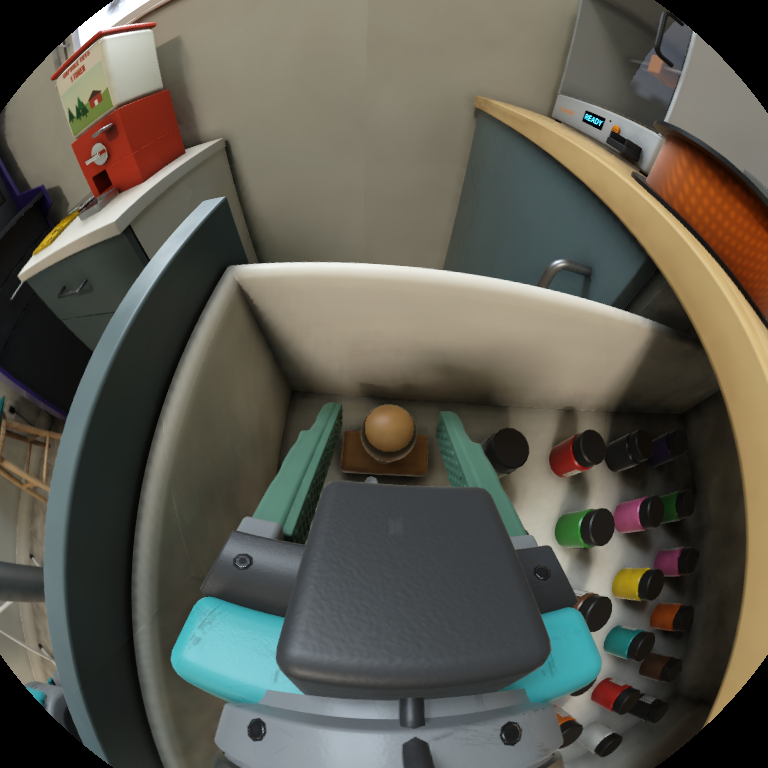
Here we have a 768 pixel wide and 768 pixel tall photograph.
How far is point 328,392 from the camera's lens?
9.13 inches

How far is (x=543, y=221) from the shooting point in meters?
0.248

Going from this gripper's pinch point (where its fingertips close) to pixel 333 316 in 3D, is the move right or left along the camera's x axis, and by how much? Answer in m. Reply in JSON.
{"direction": "left", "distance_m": 0.031}

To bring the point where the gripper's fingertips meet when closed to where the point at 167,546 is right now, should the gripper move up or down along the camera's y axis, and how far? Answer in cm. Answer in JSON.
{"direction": "down", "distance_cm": 4.0}

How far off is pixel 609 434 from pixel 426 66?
77.0cm

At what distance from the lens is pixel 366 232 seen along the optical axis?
788mm

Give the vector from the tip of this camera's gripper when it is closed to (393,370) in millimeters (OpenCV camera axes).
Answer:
(3, -31, 27)

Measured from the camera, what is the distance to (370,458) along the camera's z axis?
0.635ft

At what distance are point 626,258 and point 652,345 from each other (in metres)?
0.065

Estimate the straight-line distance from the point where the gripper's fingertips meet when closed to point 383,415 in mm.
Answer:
21

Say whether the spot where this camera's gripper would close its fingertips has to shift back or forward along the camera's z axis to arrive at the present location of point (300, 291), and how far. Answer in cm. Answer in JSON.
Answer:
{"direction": "back", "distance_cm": 3.6}

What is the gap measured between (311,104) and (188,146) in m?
0.384

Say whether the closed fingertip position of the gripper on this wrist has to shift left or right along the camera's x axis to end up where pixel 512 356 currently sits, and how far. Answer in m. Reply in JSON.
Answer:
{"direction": "right", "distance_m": 0.079}

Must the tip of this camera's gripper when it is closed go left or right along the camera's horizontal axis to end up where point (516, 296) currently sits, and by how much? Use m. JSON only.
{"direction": "right", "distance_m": 0.061}

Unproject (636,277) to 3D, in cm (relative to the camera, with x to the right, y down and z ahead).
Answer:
(17.6, -7.4, 13.2)

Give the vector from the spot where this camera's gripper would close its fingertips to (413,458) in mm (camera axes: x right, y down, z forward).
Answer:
(17, 31, 27)

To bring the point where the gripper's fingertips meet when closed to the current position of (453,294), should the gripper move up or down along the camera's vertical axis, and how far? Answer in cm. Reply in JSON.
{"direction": "up", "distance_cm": 6.4}

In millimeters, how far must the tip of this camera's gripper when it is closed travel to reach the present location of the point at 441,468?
72

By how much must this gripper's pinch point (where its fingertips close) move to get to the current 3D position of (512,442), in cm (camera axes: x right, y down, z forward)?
(8.2, 1.7, 0.5)

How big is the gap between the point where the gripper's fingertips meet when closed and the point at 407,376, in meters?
0.044
